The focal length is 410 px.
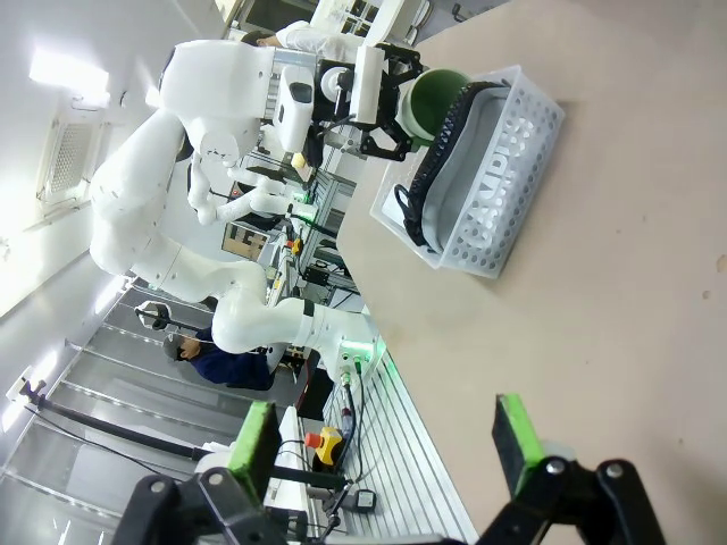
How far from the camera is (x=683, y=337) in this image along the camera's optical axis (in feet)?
0.646

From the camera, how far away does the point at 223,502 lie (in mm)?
93

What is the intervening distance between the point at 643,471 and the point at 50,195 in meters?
2.841

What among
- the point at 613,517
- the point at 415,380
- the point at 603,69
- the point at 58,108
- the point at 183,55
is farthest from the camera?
the point at 58,108

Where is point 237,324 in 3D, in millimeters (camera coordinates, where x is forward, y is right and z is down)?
(850, -269, 95)

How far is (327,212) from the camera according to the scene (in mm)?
2136

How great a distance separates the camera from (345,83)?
0.365 metres

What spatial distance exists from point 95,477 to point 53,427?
58.4 centimetres

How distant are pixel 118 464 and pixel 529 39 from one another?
365.5 cm

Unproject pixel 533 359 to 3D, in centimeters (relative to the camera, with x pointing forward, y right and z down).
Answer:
(32.3, 14.4, 6.7)

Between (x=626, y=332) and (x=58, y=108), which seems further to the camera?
(x=58, y=108)

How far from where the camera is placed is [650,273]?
23.5 centimetres

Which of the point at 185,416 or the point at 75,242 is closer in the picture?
the point at 75,242

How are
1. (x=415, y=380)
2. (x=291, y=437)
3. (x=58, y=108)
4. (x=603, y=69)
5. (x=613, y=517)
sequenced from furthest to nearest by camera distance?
1. (x=58, y=108)
2. (x=291, y=437)
3. (x=415, y=380)
4. (x=603, y=69)
5. (x=613, y=517)

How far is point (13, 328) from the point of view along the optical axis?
200.6 centimetres

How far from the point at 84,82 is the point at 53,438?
2753 millimetres

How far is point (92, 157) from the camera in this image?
2.383 metres

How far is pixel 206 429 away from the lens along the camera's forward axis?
3296mm

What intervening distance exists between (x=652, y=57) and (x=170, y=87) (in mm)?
474

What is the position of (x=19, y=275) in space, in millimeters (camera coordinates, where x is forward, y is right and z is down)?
(1886, -2113, -30)

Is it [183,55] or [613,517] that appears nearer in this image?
[613,517]

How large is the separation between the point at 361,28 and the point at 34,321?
12.588 feet

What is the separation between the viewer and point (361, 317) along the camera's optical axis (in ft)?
3.286
